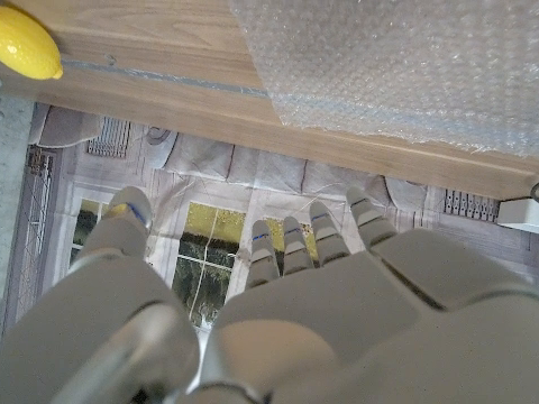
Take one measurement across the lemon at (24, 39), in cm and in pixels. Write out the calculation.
Real size ≈ 6.0 cm
Edge pixels: (5, 66), (38, 22)
Size in pixels = √((38 − 5)² + (66 − 22)²) = 55 px
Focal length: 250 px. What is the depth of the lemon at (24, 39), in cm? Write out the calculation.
Depth = focal length × real size / size in pixels = 250 × 6.0 / 55 = 27.3 cm
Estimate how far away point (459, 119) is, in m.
0.26
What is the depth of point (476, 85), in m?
0.21
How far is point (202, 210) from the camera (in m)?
0.60
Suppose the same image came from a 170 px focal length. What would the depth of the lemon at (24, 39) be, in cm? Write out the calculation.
Depth = focal length × real size / size in pixels = 170 × 6.0 / 55 = 18.5 cm
